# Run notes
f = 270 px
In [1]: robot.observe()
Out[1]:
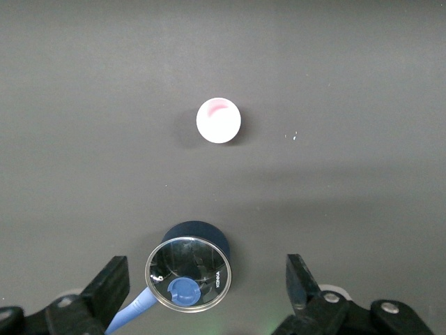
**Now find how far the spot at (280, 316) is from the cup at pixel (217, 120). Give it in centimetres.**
48.7cm

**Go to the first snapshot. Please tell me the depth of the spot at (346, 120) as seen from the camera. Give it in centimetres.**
53.5cm

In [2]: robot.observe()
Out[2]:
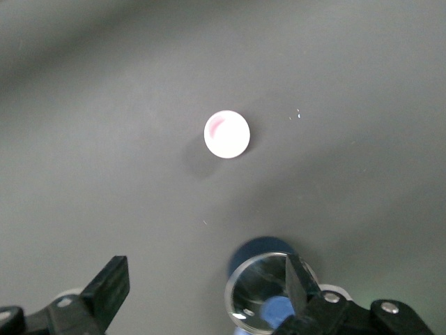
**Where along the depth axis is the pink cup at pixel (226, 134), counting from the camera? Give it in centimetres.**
49.4cm

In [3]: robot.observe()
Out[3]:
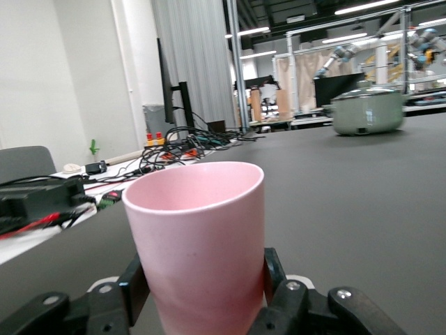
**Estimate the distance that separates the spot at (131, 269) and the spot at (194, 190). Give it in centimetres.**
5.2cm

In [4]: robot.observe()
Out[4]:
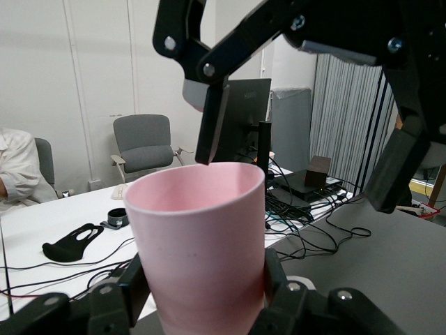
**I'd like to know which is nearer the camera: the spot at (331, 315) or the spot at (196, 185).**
the spot at (331, 315)

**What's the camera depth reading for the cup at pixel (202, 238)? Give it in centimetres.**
9.8cm

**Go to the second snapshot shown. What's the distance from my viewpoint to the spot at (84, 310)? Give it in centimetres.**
10.0cm

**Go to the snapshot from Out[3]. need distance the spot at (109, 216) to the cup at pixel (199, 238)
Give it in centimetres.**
38.9cm

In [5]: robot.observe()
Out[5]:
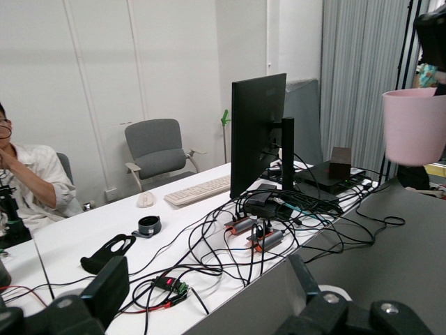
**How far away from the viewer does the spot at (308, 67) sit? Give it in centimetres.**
230.8cm

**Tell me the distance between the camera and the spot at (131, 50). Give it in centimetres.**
203.3cm

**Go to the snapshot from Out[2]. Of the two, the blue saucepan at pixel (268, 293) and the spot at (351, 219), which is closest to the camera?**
the blue saucepan at pixel (268, 293)

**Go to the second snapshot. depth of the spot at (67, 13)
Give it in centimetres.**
47.9cm

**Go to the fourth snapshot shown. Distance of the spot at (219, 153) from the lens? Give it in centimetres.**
78.9cm

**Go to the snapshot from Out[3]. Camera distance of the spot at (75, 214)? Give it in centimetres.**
44.4cm

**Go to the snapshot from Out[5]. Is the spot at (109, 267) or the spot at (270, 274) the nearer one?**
the spot at (109, 267)

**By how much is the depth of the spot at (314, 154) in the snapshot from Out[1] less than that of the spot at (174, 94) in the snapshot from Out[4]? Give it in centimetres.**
184.6cm

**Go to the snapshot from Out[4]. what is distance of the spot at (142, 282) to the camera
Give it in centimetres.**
13.9cm

